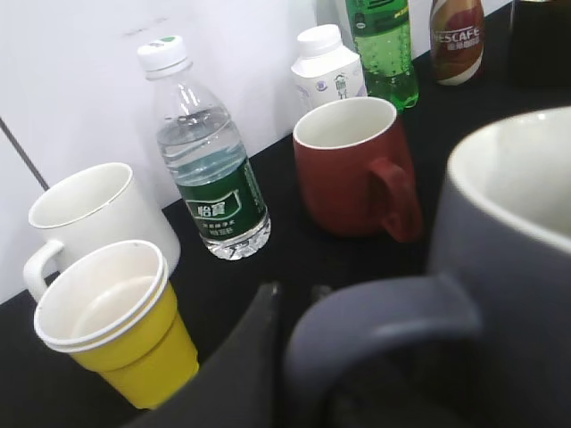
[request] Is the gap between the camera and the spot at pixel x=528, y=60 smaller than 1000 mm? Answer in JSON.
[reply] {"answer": true}
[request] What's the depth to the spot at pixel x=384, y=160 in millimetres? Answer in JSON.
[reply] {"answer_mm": 288}
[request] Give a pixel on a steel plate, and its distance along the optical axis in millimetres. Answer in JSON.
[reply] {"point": null, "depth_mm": null}
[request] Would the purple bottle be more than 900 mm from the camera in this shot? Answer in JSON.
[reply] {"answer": null}
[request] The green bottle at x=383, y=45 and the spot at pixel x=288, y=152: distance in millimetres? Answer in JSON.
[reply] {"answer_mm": 143}
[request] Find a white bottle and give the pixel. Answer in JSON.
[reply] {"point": [329, 68]}
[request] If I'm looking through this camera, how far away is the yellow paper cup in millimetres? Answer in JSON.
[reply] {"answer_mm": 213}
